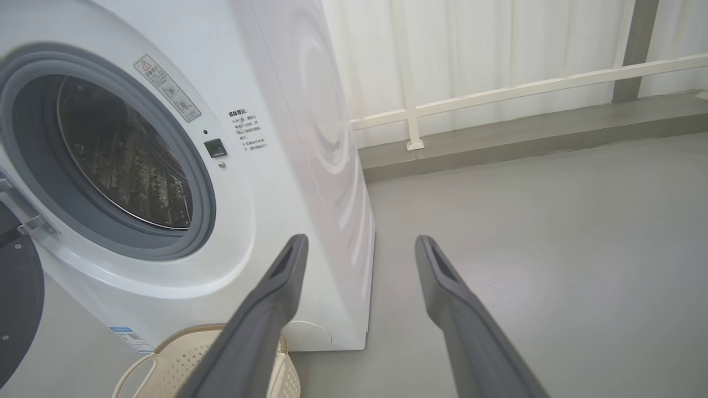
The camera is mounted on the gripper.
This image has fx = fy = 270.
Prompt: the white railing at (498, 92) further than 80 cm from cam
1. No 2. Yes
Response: 2

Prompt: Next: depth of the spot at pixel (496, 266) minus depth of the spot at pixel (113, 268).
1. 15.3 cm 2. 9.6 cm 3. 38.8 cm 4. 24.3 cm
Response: 1

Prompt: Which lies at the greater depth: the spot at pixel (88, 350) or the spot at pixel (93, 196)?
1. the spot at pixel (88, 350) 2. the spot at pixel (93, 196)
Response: 1

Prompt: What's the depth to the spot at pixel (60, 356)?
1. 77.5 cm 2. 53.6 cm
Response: 1

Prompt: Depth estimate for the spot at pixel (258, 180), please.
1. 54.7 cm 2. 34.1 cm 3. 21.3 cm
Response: 2

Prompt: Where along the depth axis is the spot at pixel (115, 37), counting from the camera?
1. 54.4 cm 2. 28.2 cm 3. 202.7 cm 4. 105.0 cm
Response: 2

